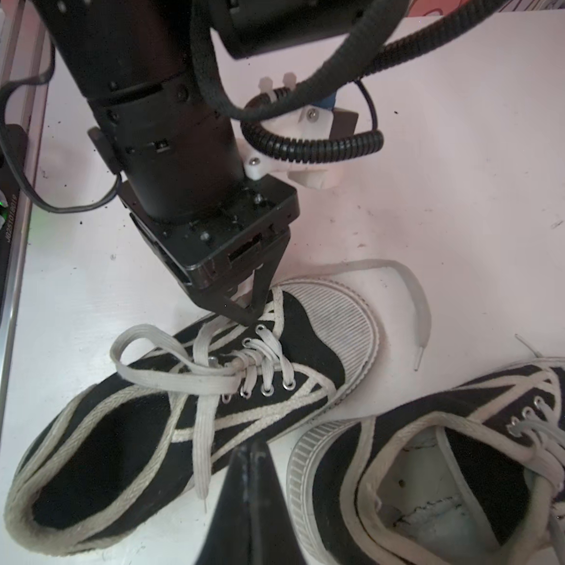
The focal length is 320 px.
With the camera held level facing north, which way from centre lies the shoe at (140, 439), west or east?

West.

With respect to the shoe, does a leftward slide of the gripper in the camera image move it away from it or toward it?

Toward it.

